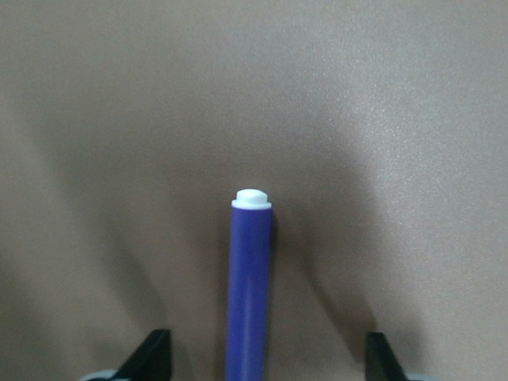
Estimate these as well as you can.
Tell me how far into the scene the purple pen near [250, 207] sits, measured from the camera. (Unit: inches) No need to be exact. Digits only.
Answer: 5
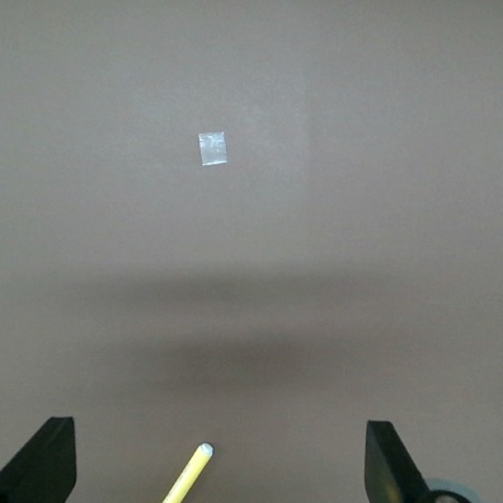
Tell me how far into the scene the yellow pen sits, measured from the camera. (Unit: inches) No need to be exact. Digits only.
Answer: 19
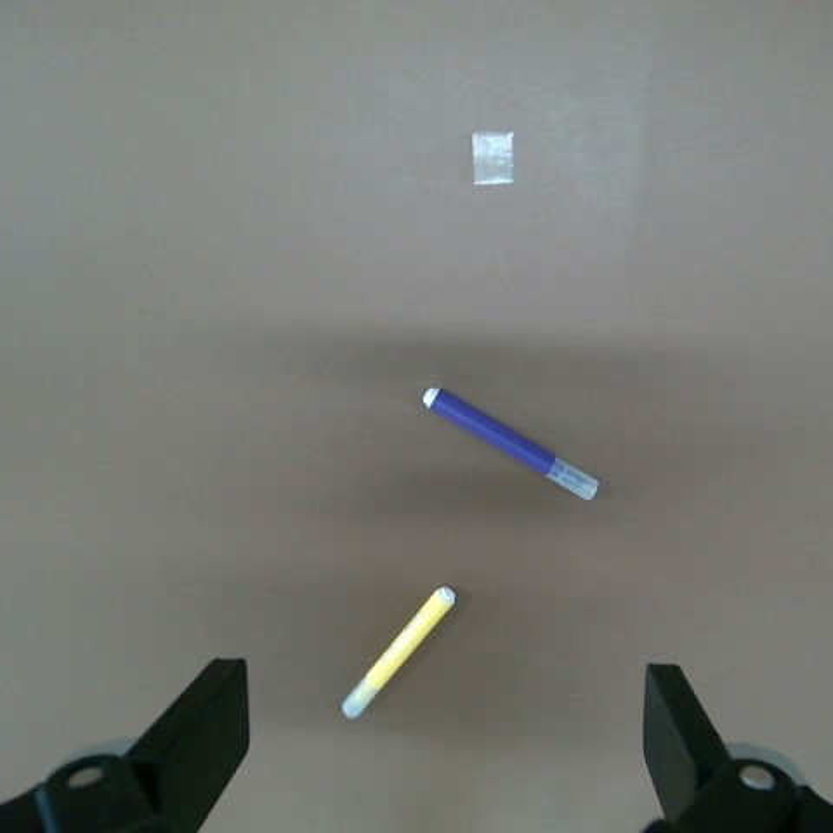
Tell me how far into the scene the yellow pen near [441, 599] sits, measured from the camera. (Unit: inches) No need to be exact. Digits only.
Answer: 19
